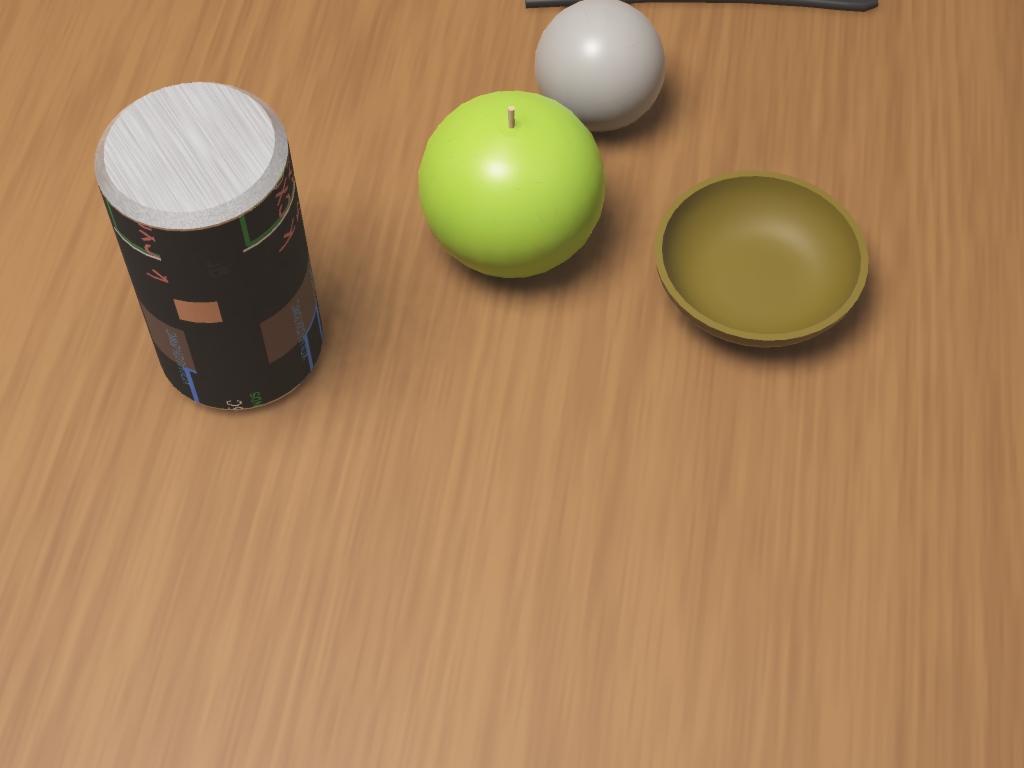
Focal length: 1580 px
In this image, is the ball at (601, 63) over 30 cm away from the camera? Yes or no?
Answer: Yes
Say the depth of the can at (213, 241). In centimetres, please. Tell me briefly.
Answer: 53.0 cm.
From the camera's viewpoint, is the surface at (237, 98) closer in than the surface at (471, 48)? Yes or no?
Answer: Yes
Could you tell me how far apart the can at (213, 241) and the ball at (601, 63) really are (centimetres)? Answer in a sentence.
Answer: It comes to 20.5 cm.
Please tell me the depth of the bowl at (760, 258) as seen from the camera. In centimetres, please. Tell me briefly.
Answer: 65.7 cm from the camera.
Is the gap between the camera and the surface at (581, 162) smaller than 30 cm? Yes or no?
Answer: No
